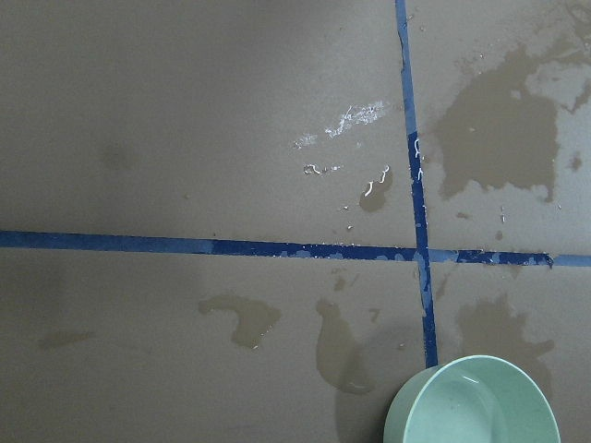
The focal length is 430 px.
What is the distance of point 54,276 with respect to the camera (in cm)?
25.2

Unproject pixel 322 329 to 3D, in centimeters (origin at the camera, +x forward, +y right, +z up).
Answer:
(29.3, 1.8, -7.2)

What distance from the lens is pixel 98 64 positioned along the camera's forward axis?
0.939 ft

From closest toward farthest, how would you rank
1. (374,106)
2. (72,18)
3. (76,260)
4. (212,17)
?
(76,260)
(72,18)
(212,17)
(374,106)

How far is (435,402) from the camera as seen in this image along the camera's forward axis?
0.990 ft

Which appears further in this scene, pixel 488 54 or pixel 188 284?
pixel 488 54

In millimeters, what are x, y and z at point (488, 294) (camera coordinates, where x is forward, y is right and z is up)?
(339, 152, -56)

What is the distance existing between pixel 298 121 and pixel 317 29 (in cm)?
8.4

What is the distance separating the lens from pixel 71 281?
25.5 cm

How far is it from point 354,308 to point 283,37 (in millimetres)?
213

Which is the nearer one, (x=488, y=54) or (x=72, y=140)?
(x=72, y=140)

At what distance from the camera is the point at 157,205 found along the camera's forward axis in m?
0.28

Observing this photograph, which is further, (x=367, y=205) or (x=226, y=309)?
(x=367, y=205)

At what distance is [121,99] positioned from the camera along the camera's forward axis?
0.937ft

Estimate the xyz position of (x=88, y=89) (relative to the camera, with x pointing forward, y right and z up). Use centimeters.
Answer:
(28.1, -13.6, 8.8)

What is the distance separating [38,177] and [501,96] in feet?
1.23

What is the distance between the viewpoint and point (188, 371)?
263 millimetres

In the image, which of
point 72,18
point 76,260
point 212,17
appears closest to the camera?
point 76,260

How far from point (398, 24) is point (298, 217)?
198 mm

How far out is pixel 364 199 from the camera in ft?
1.06

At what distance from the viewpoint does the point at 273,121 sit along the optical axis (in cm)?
31.5

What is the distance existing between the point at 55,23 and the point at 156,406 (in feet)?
0.84

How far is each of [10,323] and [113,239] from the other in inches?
2.80
